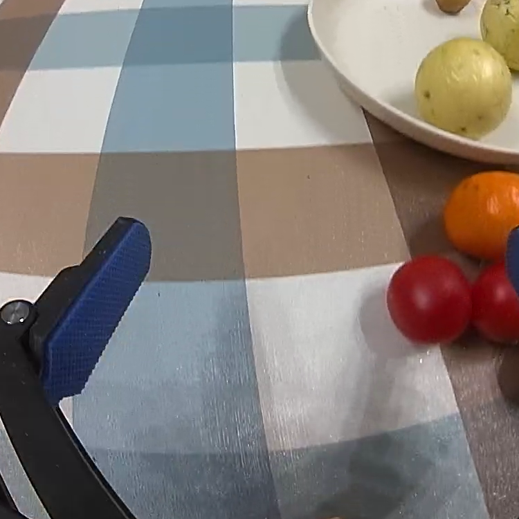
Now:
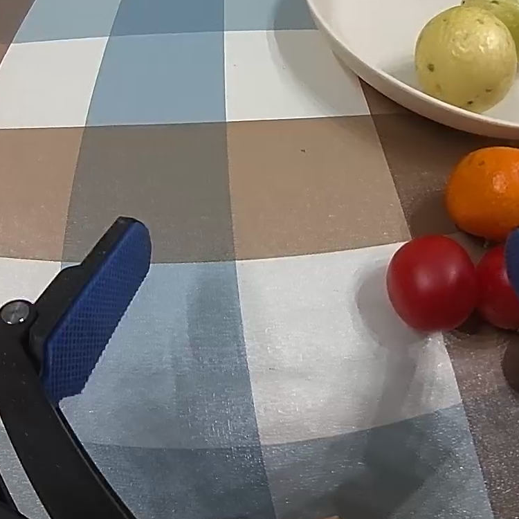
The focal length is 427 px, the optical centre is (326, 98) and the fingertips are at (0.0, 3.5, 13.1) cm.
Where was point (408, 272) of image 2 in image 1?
[407, 290]
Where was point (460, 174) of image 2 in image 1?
[456, 198]
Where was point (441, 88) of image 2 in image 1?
[436, 115]
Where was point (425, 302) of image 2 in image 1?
[423, 318]
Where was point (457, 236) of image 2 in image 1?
[453, 256]
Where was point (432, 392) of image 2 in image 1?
[429, 402]
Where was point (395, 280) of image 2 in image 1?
[394, 297]
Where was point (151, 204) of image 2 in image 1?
[163, 226]
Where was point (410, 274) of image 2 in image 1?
[409, 291]
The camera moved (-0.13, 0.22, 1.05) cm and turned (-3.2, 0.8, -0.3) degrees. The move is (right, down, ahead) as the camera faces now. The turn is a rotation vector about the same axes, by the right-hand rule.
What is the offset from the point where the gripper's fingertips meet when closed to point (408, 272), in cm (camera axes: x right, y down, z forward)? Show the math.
Match in image 1: (407, 290)
Lens distortion: too large to triangulate
Depth: about 12.0 cm
Right of the camera: about 2.5 cm
Down from the camera: about 5.3 cm
Offset = (right, down, depth) - fingertips = (2.5, 5.3, 12.0) - (0.0, 3.5, 13.1) = (2.5, 1.8, -1.1) cm
Between the fingers? maybe
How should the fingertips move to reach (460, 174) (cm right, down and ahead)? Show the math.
Match in image 1: (456, 198)
Lens distortion: small
Corrected for the turn = (456, 198) rotated by (3.2, -0.8, 0.3) degrees = (448, 173)
Shift in x = 448 - 460 = -12 px
Pixels from centre = 448 - 326 = 122 px
Depth = (focal length * move right - pixels from centre * move ahead) / shift = (427 * (-0.13) - 122 * 1.05) / (-12) = (-55.51 - 128.1) / (-12) = -183.61 / (-12) = 15.3 cm
Right of the camera: about 5.0 cm
Down from the camera: about 2.8 cm
Offset = (right, down, depth) - fingertips = (5.0, 2.8, 15.3) - (0.0, 3.5, 13.1) = (5.0, -0.7, 2.2) cm
Between the fingers? no
